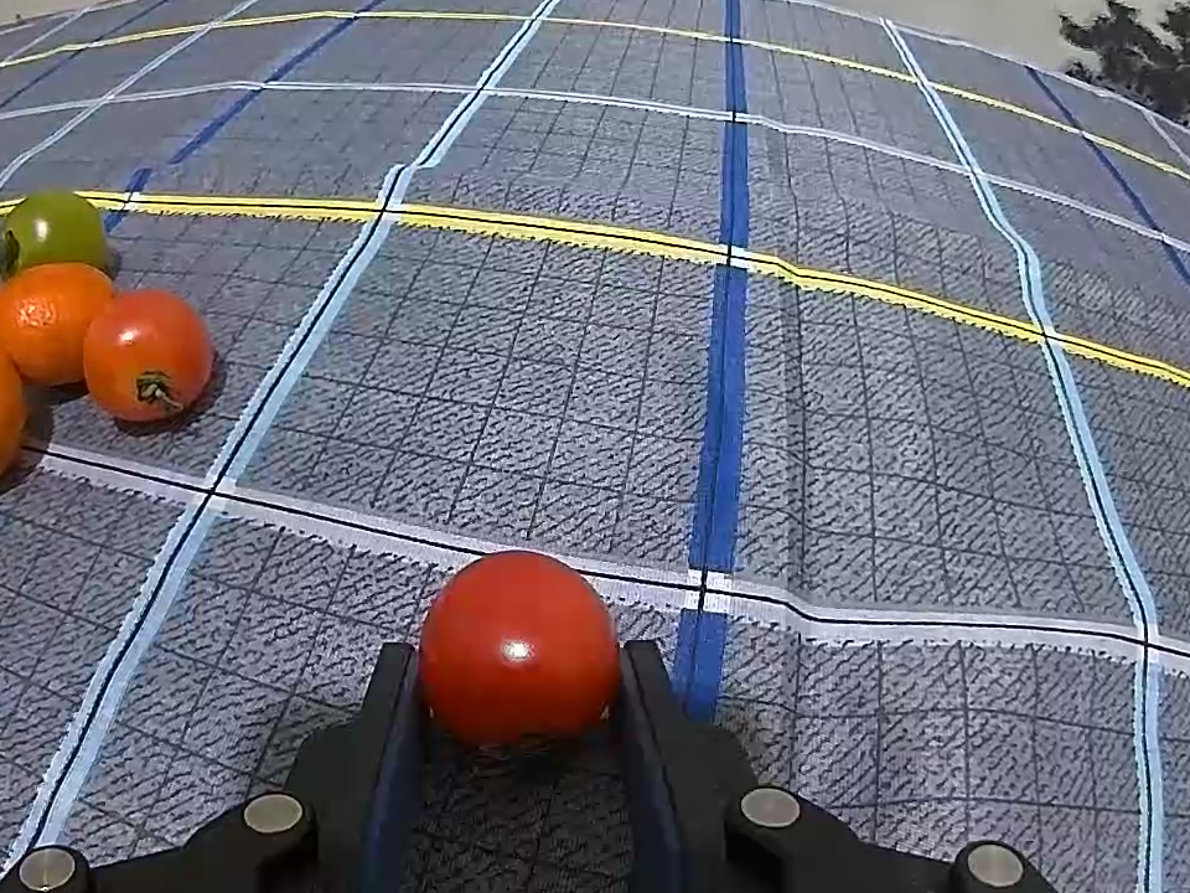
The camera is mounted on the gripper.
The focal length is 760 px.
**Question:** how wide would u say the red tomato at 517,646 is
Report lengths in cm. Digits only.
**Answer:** 2.8

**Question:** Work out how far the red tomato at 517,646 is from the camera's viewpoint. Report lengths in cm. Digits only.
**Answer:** 10.3

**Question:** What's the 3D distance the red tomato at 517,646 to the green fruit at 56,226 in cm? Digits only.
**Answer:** 18.2

